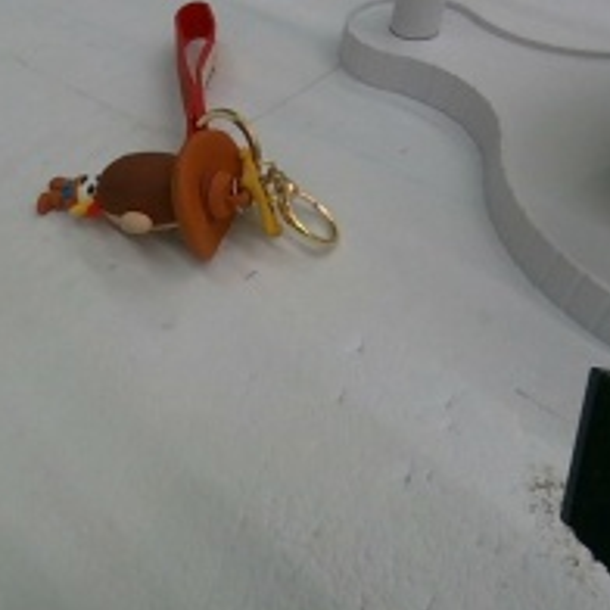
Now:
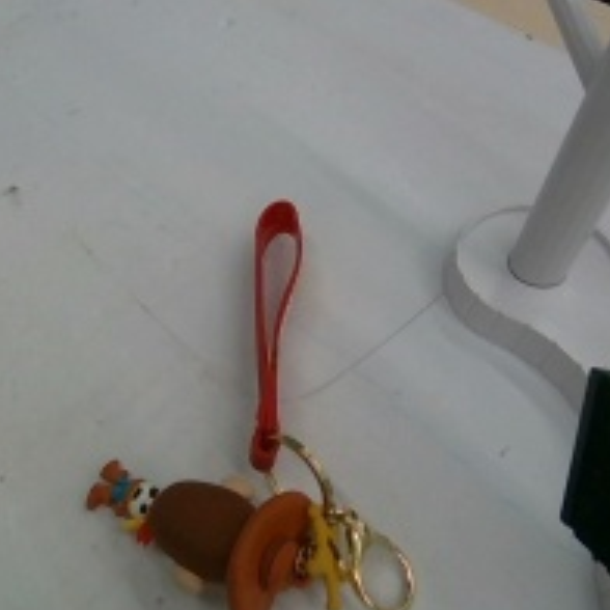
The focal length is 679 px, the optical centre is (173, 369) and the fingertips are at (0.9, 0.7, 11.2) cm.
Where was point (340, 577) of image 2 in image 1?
[273, 208]
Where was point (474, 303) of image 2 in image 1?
[365, 53]
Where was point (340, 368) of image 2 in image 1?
[258, 113]
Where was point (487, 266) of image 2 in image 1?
[373, 32]
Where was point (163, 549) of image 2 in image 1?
[110, 212]
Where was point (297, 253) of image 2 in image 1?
[210, 42]
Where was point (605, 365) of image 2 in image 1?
[476, 77]
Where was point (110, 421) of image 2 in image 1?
[54, 161]
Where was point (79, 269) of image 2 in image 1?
[17, 74]
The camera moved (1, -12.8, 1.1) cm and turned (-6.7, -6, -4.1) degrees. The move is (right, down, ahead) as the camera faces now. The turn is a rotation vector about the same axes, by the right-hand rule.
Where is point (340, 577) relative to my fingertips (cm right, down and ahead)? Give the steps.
Same point in image 1: (273, 208)
Lens distortion: small
Without the rotation = (273, 208) rotated by (6.7, 6, 4.1) degrees = (367, 127)
Parallax in y = 127 − 577 = -450 px
Pixels from centre = 127 − 369 = -242 px
Depth = (focal length × move down − pixels from centre × move ahead) / parallax = (679 × (-12.8) − (-242) × 1.1) / (-450) = (-8691.2 − (-266.2)) / (-450) = -8425 / (-450) = 18.7 cm
Right of the camera = (x − centre x) × depth / focal length = (340 − 173) × 18.7 / 679 = 4.6 cm
Down from the camera = (y − centre y) × depth / focal length = (577 − 369) × 18.7 / 679 = 5.7 cm
From the fingertips = (right, down, depth) − fingertips = (4.6, 5.7, 18.7) − (0.9, 0.7, 11.2) = (3.7, 5.0, 7.5) cm
Is that point where the fingertips would close? no
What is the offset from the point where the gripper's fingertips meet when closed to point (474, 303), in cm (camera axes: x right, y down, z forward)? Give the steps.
Same point in image 1: (365, 53)
Lens distortion: small
Without the rotation = (365, 53) rotated by (6.7, 6, 4.1) degrees = (488, -46)
Parallax in y = -46 − 303 = -349 px
Pixels from centre = -46 − 369 = -415 px
Depth = (focal length × move down − pixels from centre × move ahead) / parallax = (679 × (-12.8) − (-415) × 1.1) / (-349) = (-8691.2 − (-456.5)) / (-349) = -8234.7 / (-349) = 23.6 cm
Right of the camera = (x − centre x) × depth / focal length = (474 − 173) × 23.6 / 679 = 10.5 cm
Down from the camera = (y − centre y) × depth / focal length = (303 − 369) × 23.6 / 679 = -2.3 cm
From the fingertips = (right, down, depth) − fingertips = (10.5, -2.3, 23.6) − (0.9, 0.7, 11.2) = (9.6, -3.0, 12.4) cm
Is that point where the fingertips would close? no
